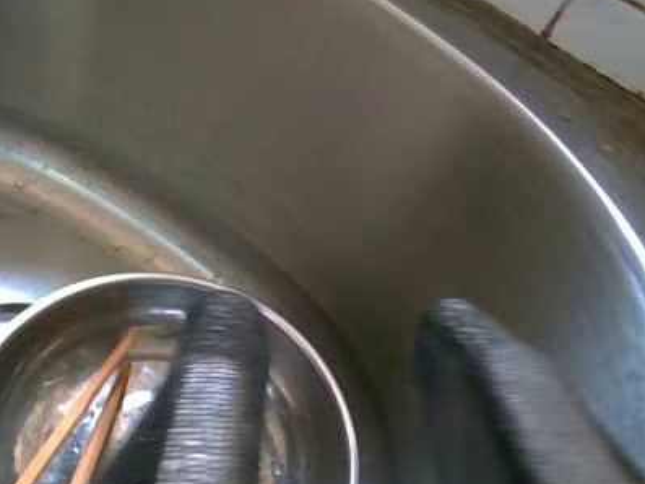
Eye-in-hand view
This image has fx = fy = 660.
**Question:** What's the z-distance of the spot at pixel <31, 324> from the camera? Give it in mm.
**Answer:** roughly 276 mm

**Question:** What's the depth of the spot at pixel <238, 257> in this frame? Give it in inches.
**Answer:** roughly 15.6 in

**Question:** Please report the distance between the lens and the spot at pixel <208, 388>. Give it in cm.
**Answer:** roughly 7.0 cm

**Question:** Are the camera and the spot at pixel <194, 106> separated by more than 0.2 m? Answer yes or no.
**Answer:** yes

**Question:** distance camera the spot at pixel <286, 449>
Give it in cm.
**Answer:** roughly 28.7 cm

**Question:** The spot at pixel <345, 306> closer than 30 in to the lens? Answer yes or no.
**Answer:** yes

